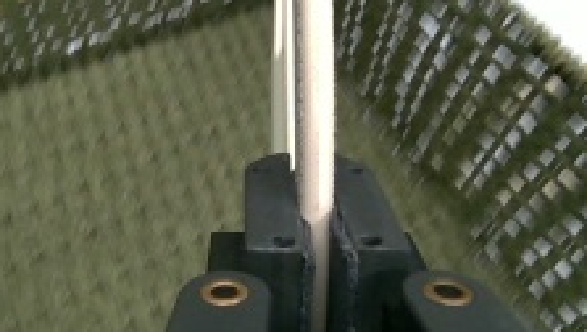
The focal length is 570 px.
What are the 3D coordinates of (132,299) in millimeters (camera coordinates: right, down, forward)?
(-73, 60, 253)

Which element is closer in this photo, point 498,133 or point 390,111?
point 498,133

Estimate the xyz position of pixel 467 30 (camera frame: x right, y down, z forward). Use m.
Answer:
(0.071, -0.056, 0.243)

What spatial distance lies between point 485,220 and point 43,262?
20.8cm

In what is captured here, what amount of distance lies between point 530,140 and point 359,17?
0.116 m

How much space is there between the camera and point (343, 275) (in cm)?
8.3

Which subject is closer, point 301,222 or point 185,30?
point 301,222

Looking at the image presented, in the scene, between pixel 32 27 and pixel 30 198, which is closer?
pixel 30 198

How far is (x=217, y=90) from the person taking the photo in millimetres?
325

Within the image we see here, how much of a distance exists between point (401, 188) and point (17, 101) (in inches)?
8.38

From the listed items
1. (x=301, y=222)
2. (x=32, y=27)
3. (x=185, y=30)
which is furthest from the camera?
(x=185, y=30)

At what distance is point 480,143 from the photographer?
0.862 ft

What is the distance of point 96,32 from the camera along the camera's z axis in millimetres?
322

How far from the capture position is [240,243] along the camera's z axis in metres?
0.087

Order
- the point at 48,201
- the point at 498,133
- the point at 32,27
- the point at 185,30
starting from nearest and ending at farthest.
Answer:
1. the point at 498,133
2. the point at 48,201
3. the point at 32,27
4. the point at 185,30

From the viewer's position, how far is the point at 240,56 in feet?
1.124

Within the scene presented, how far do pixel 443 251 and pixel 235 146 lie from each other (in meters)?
0.119

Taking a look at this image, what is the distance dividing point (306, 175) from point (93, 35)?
27.1 centimetres

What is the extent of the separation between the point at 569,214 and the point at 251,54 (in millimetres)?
194

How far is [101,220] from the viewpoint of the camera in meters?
0.271

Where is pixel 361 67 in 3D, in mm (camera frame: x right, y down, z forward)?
(37, -55, 322)

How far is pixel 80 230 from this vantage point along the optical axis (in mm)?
267

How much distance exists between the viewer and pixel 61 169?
0.283m
